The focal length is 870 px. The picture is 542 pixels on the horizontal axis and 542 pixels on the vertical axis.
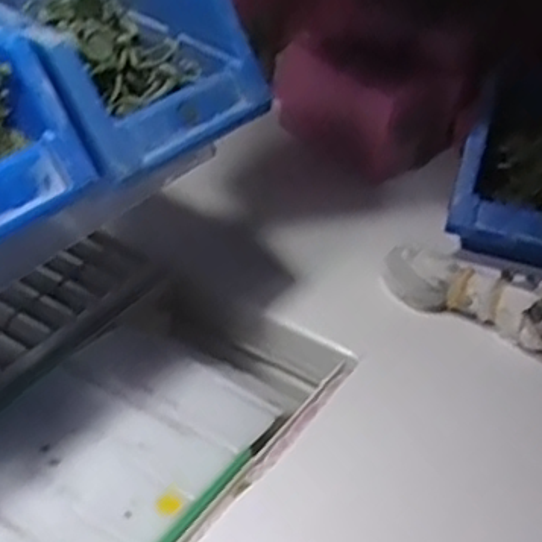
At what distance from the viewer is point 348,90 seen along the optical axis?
0.665 m

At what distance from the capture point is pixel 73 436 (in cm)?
42.9

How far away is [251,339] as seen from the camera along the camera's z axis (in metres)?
0.535

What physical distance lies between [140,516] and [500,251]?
0.322 meters

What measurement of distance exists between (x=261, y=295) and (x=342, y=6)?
36.7cm

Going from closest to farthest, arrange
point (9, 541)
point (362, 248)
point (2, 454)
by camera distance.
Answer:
1. point (9, 541)
2. point (2, 454)
3. point (362, 248)

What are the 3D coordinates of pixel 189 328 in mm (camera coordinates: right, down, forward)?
(-52, 37, 550)

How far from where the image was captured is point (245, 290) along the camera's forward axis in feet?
1.816

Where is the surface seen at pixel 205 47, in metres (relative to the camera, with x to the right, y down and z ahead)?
(-0.034, -0.114, 0.466)

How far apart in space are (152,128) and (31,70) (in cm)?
6.2

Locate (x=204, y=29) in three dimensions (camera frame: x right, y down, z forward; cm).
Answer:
(-3.4, -12.2, 46.2)

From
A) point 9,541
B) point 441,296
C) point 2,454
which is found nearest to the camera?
point 9,541

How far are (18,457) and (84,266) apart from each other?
0.165m

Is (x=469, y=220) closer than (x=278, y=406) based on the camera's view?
No

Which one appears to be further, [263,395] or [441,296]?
[441,296]

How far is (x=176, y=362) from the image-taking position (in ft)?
1.593

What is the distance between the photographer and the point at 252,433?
45.0 centimetres

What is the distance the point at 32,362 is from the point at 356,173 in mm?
317

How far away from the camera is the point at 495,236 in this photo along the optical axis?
58.0 cm

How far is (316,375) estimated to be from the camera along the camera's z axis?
52.9 cm

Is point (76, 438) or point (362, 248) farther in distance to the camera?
point (362, 248)

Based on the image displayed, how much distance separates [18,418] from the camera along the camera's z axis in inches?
17.23

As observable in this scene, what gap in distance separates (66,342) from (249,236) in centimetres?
15.4
